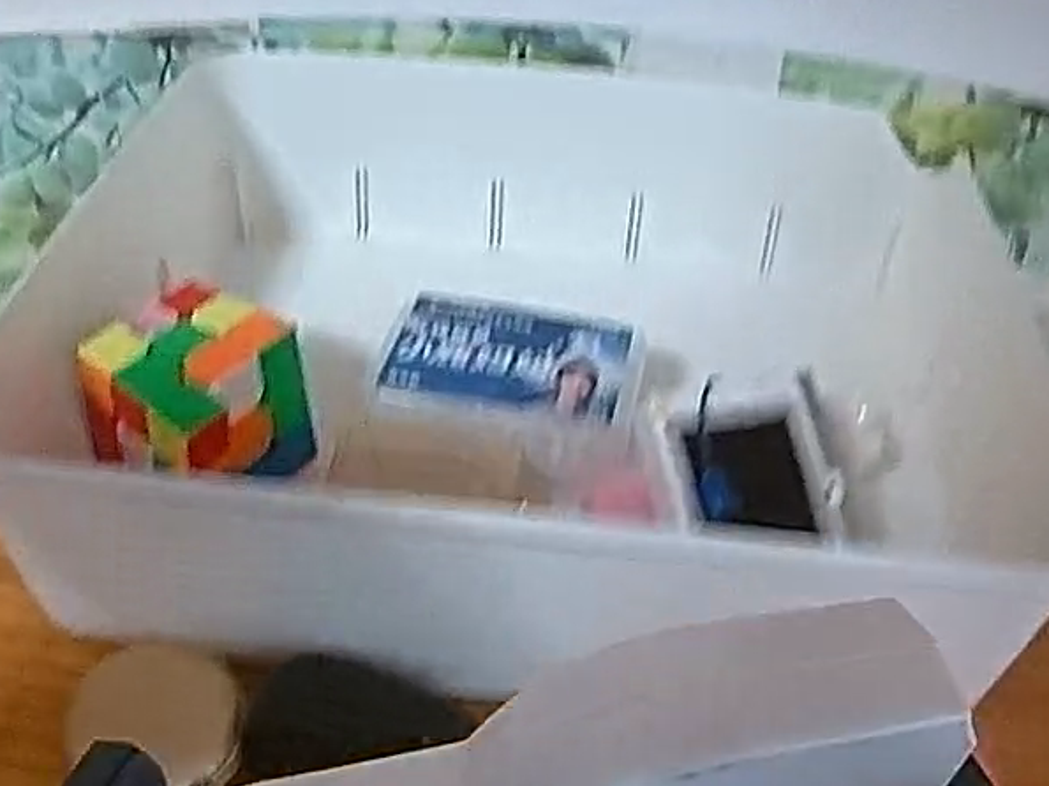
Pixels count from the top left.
the spot where the blue box near (510, 353) is: what camera-relative move (left/right, up/down, forward/back) gets the white bin near (515, 608) there?
Left: 0.3 cm / up: 7.5 cm / forward: 9.6 cm
If the robot picked up the white bin near (515, 608) and carried it over to the bright puzzle cube near (201, 400), would it move up or down in the image?
Up
The white bin near (515, 608) stays where it is. Does the bright puzzle cube near (201, 400) need to be moved left or right to reach it?
Right
